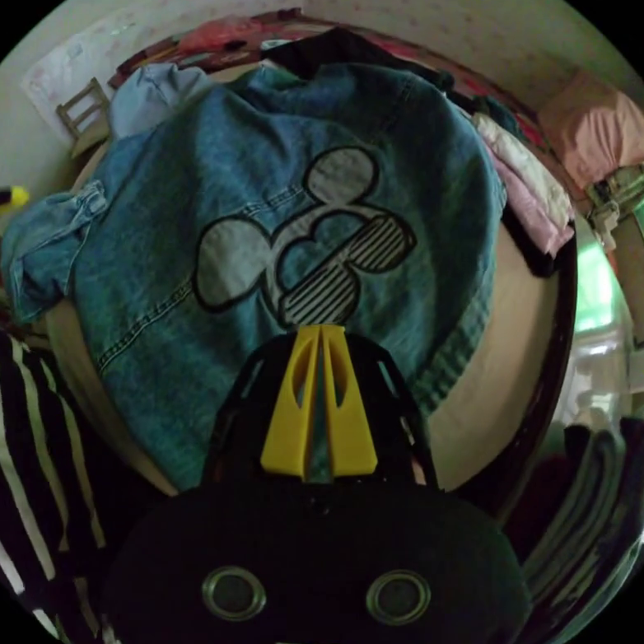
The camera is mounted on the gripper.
Input: Looking at this photo, is the spot at pixel 318,159 or the spot at pixel 476,343 farther from where the picture was taken?
Output: The spot at pixel 318,159, by depth.
Input: Looking at this photo, is the spot at pixel 380,427 or the spot at pixel 448,214 farther from where the picture was taken?
Output: The spot at pixel 448,214, by depth.
Input: Tell me if the spot at pixel 246,281 is beyond 4 inches from the camera.
Output: Yes
Input: i need the depth for the spot at pixel 463,333
Answer in inches.
Output: Depth: 9.0 inches.
Input: What's the depth to the spot at pixel 205,333? Answer in inches.
Output: 8.3 inches from the camera.
